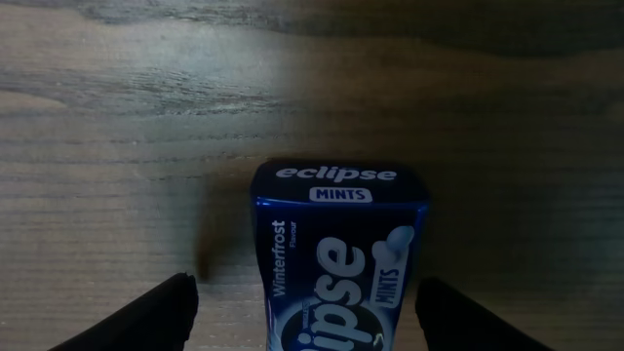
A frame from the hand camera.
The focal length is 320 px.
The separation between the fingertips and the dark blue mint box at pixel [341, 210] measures 4.2 centimetres.
